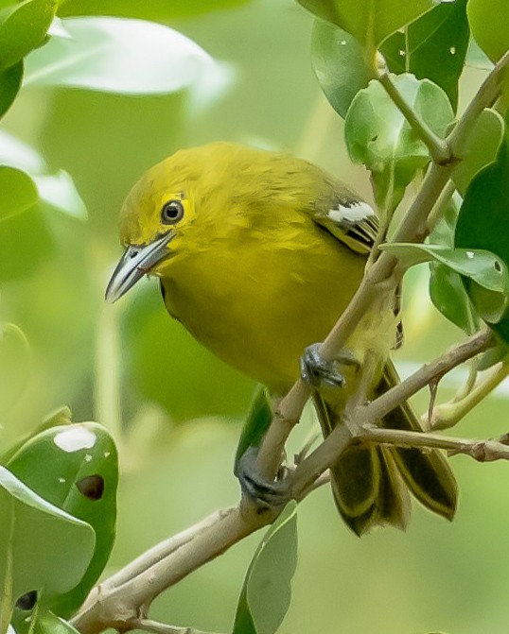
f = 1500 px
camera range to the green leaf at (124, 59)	0.377 meters
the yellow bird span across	0.055 meters
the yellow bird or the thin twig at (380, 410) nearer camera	The thin twig
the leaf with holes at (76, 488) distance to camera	0.308 meters
